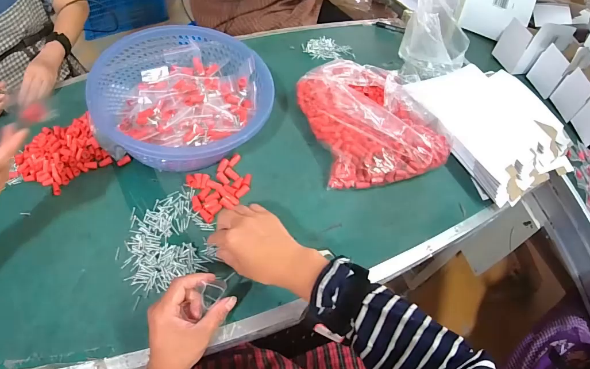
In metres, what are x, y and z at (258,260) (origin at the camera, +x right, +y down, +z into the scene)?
(-0.037, 0.080, 0.368)

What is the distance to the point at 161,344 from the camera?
31.6 cm

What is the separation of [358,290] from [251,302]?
148mm

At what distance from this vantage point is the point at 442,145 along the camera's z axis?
22.88 inches

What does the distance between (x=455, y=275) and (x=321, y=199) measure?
1033 mm

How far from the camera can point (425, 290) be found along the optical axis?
4.019 ft

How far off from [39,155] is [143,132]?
0.191 m

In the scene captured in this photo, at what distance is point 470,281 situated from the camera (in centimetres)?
130.3

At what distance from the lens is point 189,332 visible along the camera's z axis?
32.8cm

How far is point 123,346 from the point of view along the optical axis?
358mm

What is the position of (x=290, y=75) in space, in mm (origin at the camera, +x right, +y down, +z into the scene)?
(-4, -218, 692)

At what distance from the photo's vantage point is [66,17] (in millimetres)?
626

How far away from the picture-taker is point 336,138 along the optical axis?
558mm

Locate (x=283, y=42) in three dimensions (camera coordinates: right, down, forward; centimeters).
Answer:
(-1.7, -32.5, 76.6)

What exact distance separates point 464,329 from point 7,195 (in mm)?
1483

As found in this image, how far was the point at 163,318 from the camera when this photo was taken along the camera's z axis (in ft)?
1.057
